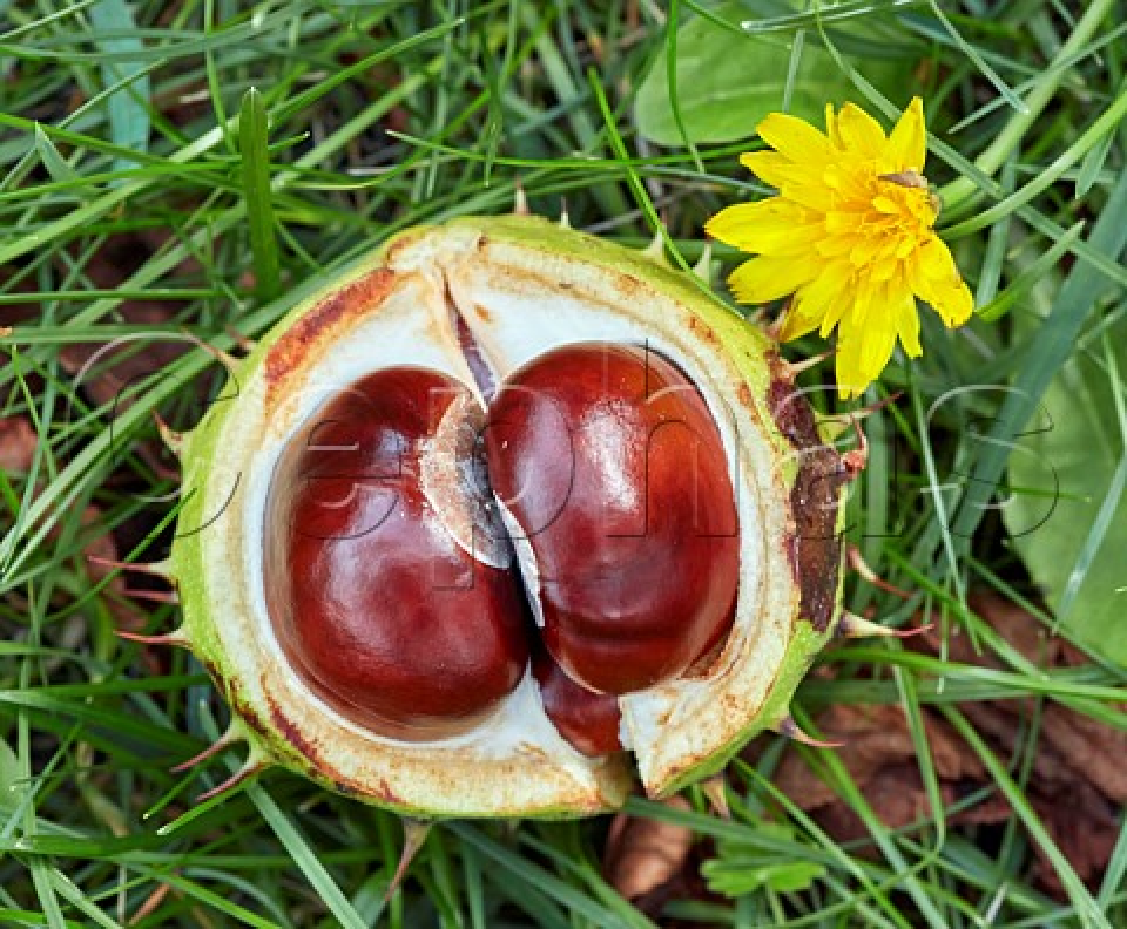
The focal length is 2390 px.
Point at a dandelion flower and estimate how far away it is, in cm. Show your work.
Pixel: (846, 238)
Edges: (792, 116), (886, 362)
Size in the image = sqrt((886 - 792)**2 + (362 - 116)**2) = 263 px
Physical size ~ 2.4 cm
Distance from the camera = focal length * physical size / size in the image = 2390 * 2.4 / 263 = 21.8 cm
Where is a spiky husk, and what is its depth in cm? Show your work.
Pixel: (510, 329)
Edges: (191, 498), (834, 536)
Size in the image = sqrt((834 - 191)**2 + (536 - 498)**2) = 644 px
Physical size ~ 6.0 cm
Distance from the camera = focal length * physical size / size in the image = 2390 * 6.0 / 644 = 22.3 cm
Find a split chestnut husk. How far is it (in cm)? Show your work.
Pixel: (508, 531)
Edges: (174, 554), (837, 503)
Size in the image = sqrt((837 - 174)**2 + (554 - 503)**2) = 665 px
Physical size ~ 6.0 cm
Distance from the camera = focal length * physical size / size in the image = 2390 * 6.0 / 665 = 21.6 cm
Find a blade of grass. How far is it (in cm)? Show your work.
Pixel: (259, 193)
Edges: (250, 90), (268, 299)
Size in the image = sqrt((268 - 250)**2 + (299 - 90)**2) = 210 px
Physical size ~ 2.1 cm
Distance from the camera = focal length * physical size / size in the image = 2390 * 2.1 / 210 = 23.9 cm
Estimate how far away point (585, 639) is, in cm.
21.2
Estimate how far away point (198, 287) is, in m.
0.258
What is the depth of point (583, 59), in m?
0.262
